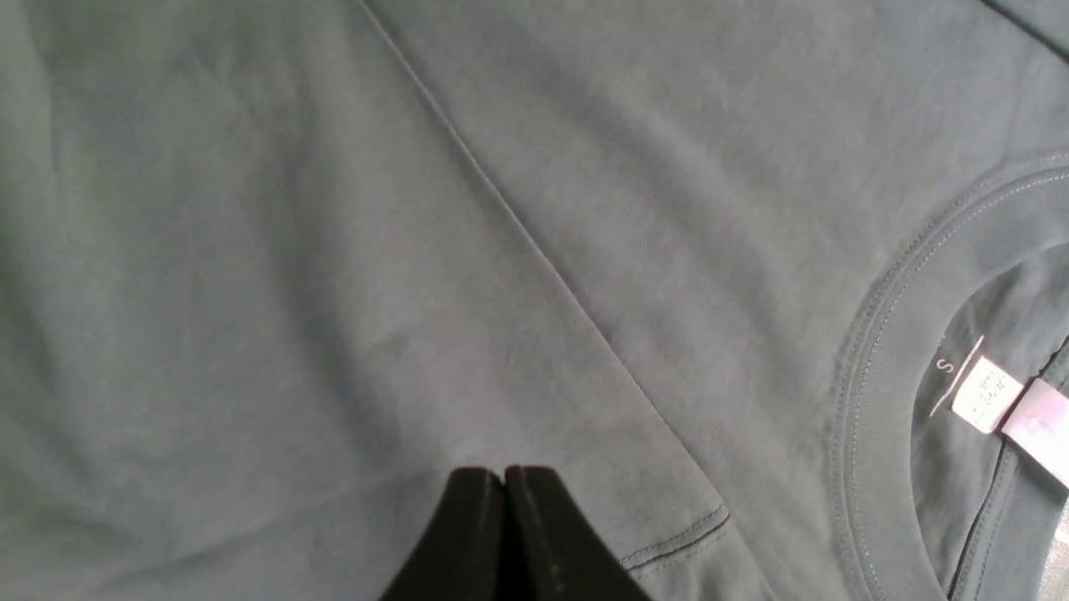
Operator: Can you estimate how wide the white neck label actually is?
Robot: 1.8 centimeters
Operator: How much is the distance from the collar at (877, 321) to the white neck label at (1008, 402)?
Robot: 5.2 centimeters
